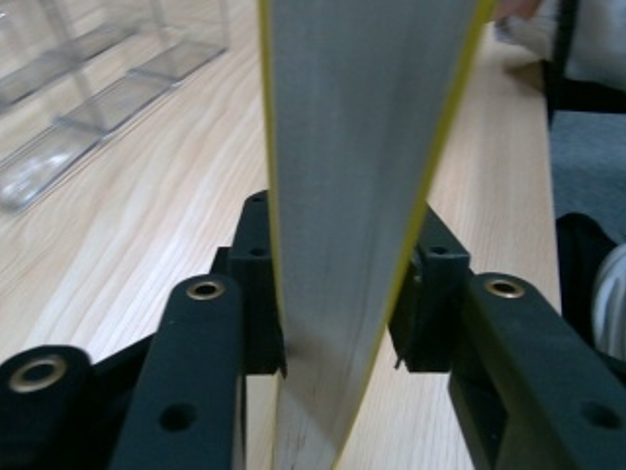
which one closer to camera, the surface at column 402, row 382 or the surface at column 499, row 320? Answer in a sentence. Weighing the surface at column 402, row 382 against the surface at column 499, row 320 for camera distance, the nearer is the surface at column 499, row 320.
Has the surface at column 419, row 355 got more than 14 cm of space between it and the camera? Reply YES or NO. NO
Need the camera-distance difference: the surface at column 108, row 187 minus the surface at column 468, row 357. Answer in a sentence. Depth-wise, the surface at column 108, row 187 exceeds the surface at column 468, row 357 by 18.3 cm.
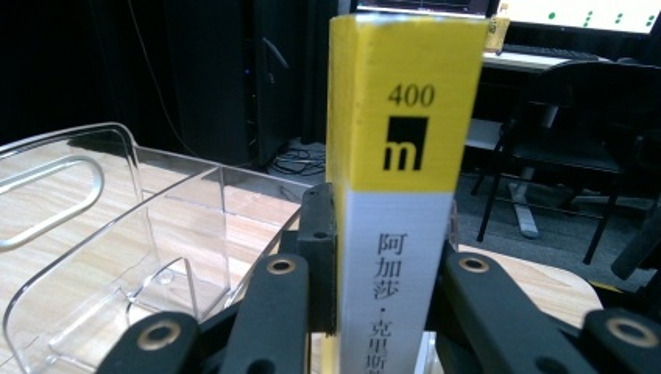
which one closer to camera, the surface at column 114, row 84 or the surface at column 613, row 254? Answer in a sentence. Weighing the surface at column 114, row 84 against the surface at column 613, row 254 for camera distance, the nearer is the surface at column 114, row 84.
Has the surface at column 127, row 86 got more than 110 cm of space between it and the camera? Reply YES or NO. YES
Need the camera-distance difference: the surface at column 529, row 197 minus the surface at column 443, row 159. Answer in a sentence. Depth-wise, the surface at column 529, row 197 exceeds the surface at column 443, row 159 by 176.9 cm.
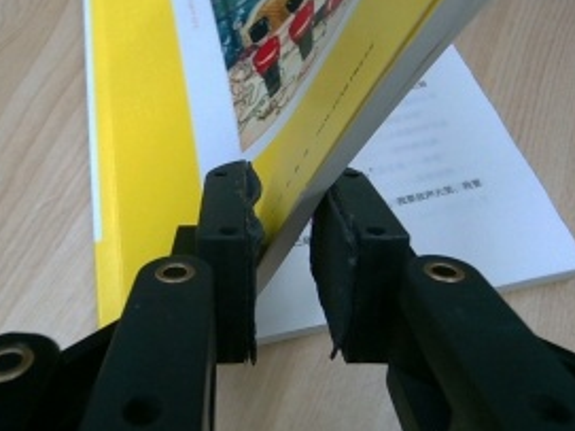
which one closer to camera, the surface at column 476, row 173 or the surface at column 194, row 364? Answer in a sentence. Weighing the surface at column 476, row 173 against the surface at column 194, row 364 for camera distance, the nearer is the surface at column 194, row 364.
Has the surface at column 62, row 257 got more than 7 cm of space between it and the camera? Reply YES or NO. YES
